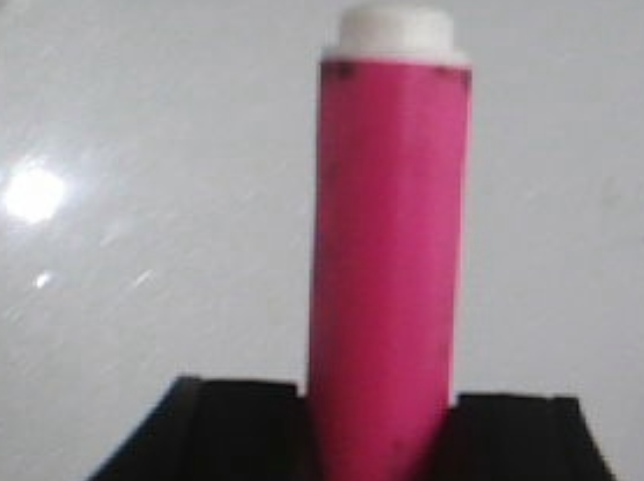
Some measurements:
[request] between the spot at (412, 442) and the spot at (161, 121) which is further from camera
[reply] Probably the spot at (161, 121).
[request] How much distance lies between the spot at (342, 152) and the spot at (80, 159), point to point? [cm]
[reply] The distance is about 24.1 centimeters.
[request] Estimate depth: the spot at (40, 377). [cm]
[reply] Depth: 31.1 centimeters.
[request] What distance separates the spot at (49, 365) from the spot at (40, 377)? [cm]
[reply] I'd say 0.4 centimeters.
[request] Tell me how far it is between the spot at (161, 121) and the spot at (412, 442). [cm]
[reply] 24.5 centimeters
